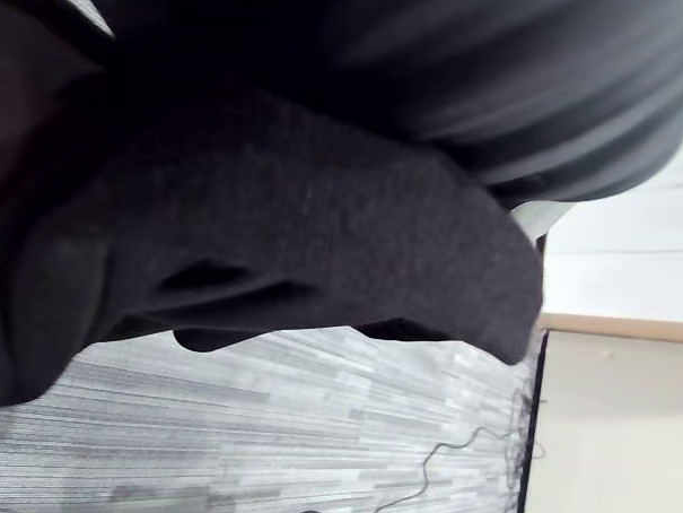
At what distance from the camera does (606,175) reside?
0.07 metres

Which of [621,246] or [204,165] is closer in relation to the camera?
[204,165]

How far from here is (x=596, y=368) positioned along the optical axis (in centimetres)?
211.5

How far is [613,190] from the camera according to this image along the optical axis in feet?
0.26

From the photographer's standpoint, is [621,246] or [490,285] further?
[621,246]

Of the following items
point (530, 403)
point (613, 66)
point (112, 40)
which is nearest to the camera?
point (613, 66)

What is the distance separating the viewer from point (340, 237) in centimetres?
6.8

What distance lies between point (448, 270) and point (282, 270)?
0.127 feet

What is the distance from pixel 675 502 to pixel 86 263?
271.8 cm

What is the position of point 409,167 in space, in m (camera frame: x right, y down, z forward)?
(0.013, -0.017, 0.065)

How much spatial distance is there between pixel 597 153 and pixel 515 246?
0.03 m

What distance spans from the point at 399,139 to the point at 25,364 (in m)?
0.10

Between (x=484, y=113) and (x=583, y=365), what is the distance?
2.71 metres

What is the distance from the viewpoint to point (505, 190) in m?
0.08

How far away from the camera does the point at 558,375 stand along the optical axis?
2210 millimetres

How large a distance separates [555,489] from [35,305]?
2.77 m

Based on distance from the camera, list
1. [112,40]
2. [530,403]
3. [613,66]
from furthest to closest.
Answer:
[530,403] → [112,40] → [613,66]

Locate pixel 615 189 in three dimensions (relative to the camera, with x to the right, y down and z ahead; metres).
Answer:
(0.066, -0.016, 0.080)

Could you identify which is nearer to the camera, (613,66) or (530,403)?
(613,66)

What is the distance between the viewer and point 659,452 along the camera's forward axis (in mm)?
1780

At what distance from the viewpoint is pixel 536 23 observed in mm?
50

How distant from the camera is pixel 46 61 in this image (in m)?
0.06

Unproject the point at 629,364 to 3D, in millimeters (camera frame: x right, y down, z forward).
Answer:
(1757, 658, 2018)
